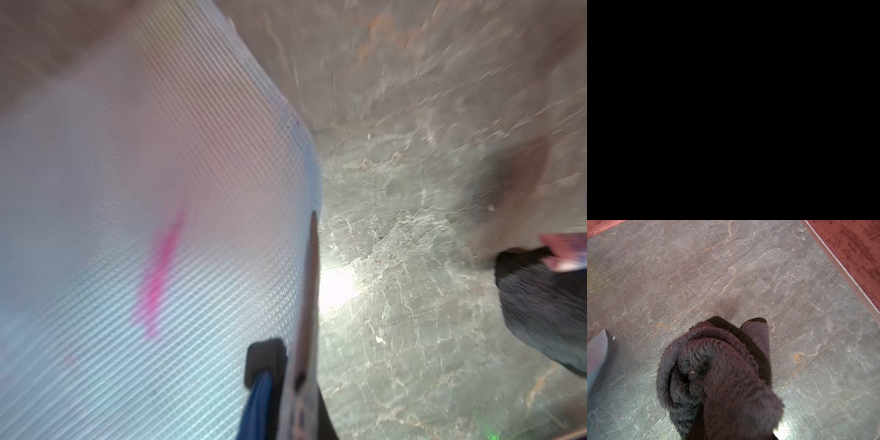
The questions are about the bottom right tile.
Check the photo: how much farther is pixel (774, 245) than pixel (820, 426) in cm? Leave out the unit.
7.1
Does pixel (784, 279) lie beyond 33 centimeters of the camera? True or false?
False
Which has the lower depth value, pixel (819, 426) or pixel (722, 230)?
pixel (819, 426)
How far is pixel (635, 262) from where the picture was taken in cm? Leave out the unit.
27.0
